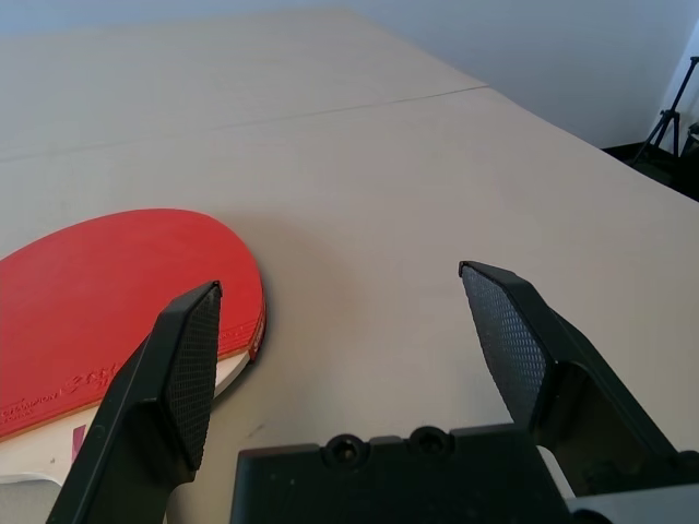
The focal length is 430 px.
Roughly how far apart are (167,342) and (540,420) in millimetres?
82

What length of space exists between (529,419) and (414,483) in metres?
0.046

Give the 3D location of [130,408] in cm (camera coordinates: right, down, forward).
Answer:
(-4.0, 2.8, 8.0)

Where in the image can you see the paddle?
(109,284)

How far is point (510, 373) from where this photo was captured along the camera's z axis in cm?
10.1

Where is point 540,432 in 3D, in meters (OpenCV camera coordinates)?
(0.042, 0.037, 0.092)

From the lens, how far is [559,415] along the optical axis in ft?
0.290

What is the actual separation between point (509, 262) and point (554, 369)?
16.6cm

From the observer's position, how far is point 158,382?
8.5 centimetres

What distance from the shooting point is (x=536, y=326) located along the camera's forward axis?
0.303 ft

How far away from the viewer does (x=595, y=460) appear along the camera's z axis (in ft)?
0.261

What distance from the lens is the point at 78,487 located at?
0.067 metres

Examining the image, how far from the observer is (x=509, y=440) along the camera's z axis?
0.206 ft

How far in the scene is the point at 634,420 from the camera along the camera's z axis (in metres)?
0.071

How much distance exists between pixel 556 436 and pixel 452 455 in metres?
0.043
